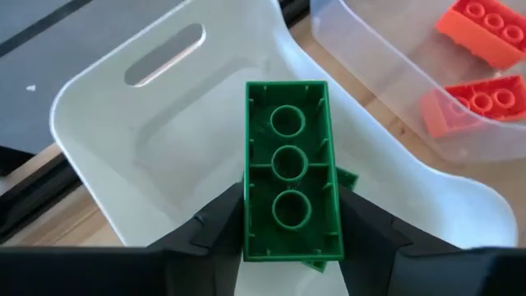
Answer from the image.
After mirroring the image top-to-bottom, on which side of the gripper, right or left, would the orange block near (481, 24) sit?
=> Right.
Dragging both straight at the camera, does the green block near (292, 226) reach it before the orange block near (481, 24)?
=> Yes.
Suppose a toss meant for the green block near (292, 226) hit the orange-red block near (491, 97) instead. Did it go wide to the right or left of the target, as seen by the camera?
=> Right.
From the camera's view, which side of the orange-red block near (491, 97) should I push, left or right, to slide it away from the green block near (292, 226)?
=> Left.
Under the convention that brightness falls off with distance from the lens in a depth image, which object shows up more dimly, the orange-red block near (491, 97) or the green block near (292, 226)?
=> The orange-red block.
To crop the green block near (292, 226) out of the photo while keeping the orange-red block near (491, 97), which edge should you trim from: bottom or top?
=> Bottom.
